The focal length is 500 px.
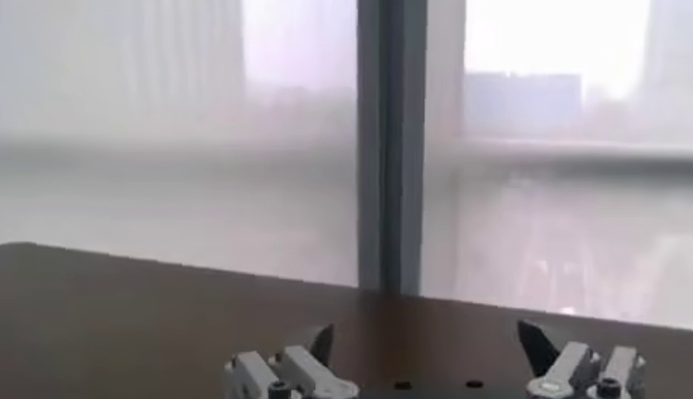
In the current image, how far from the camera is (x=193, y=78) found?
78.7 centimetres

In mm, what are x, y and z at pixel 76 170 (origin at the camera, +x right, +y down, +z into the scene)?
(-441, -47, 884)

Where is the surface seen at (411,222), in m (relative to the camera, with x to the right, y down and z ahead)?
(0.091, 0.032, 0.690)

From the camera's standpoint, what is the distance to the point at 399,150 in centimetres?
66.9

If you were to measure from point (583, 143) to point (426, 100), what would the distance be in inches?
8.31

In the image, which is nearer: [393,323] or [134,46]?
[393,323]

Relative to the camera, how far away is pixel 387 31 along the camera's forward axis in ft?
2.154

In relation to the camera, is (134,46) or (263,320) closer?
(263,320)

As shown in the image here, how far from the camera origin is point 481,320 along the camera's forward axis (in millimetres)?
478

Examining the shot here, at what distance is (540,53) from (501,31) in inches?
2.29

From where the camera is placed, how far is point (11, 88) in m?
0.911

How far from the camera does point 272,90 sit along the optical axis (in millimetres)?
746

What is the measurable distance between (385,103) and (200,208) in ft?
1.138

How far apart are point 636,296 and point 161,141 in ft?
2.392

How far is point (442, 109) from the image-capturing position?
67.2cm

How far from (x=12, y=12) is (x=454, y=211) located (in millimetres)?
787

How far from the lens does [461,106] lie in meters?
0.664

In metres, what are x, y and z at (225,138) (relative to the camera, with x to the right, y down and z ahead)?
(-0.179, -0.090, 0.782)

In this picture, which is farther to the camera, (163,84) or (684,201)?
(163,84)

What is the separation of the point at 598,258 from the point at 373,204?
12.23 inches

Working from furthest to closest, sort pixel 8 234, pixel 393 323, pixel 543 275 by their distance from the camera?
pixel 8 234
pixel 543 275
pixel 393 323

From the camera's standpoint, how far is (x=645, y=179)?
0.596 m

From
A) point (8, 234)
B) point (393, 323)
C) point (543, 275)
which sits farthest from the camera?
point (8, 234)
